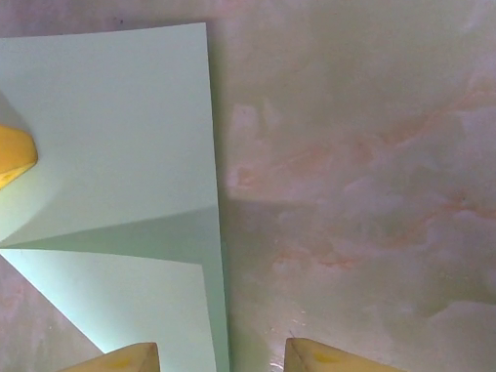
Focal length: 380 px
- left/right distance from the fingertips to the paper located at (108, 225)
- From here, 4.8 cm to the left.
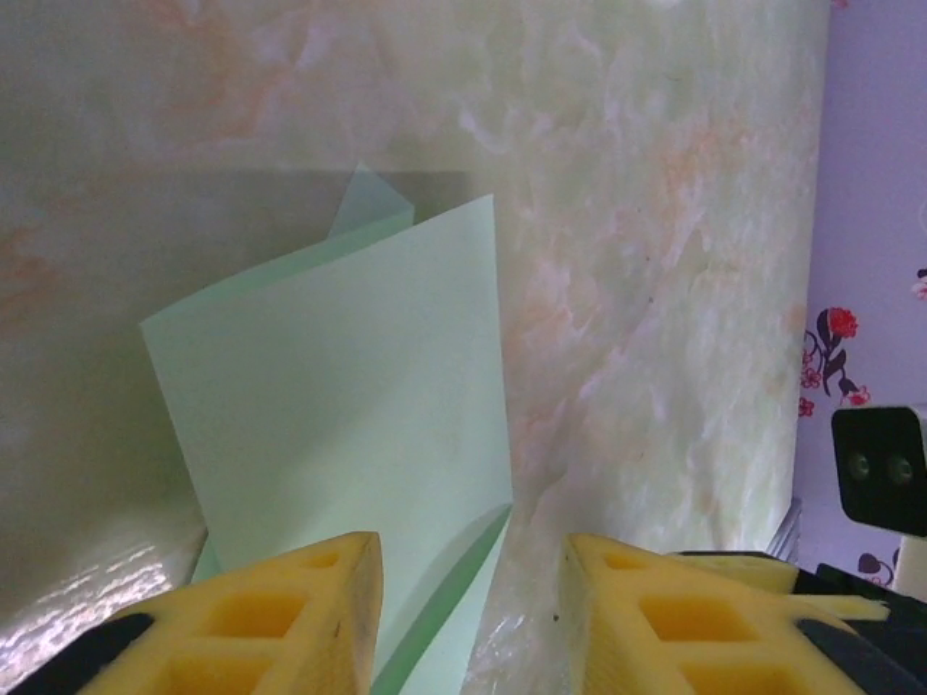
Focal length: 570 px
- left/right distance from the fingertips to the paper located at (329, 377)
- From here, 3.1 cm to the left.
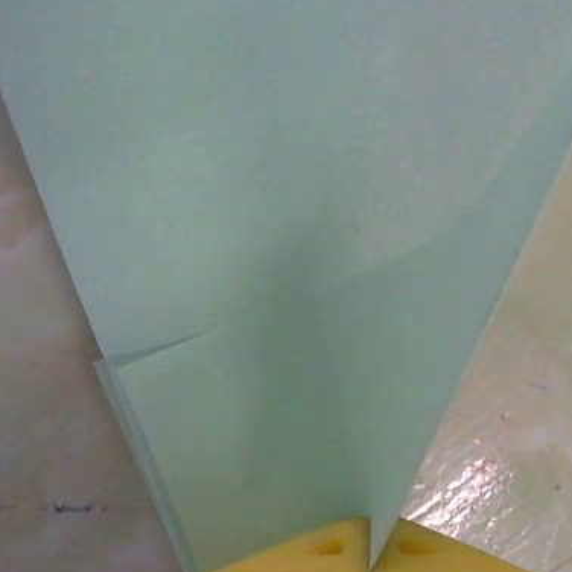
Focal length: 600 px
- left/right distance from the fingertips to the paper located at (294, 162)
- From here, 1.3 cm to the left.
